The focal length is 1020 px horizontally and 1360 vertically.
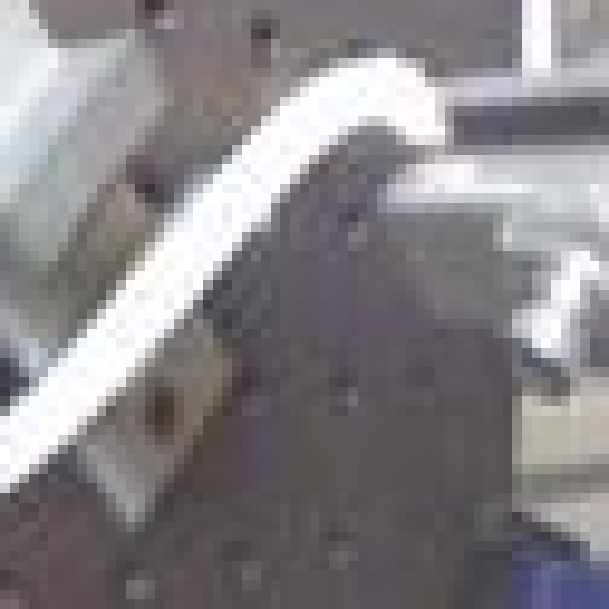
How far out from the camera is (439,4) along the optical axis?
0.217 metres

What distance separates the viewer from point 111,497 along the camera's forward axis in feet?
0.535

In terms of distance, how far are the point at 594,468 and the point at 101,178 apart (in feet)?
0.712

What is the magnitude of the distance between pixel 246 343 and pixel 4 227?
68 millimetres

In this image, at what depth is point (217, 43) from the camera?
17.6cm

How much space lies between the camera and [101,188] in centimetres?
13.0

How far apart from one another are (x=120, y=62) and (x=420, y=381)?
0.360 feet

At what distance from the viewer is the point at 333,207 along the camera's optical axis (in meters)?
0.197

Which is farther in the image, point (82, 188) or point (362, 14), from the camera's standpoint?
point (362, 14)

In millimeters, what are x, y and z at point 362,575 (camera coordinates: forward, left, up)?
(208, -12, -42)

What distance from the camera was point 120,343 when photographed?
0.423ft

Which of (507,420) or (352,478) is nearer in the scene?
(352,478)

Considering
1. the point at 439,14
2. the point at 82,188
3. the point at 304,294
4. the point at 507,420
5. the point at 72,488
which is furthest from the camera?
the point at 507,420

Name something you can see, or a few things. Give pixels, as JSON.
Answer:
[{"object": "cable", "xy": [72, 410]}]

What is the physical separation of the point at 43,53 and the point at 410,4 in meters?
0.089

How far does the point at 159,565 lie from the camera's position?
17.3cm

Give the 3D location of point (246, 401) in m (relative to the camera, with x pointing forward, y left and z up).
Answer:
(0.188, 0.011, -0.013)

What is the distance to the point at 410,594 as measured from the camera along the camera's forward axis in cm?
21.9
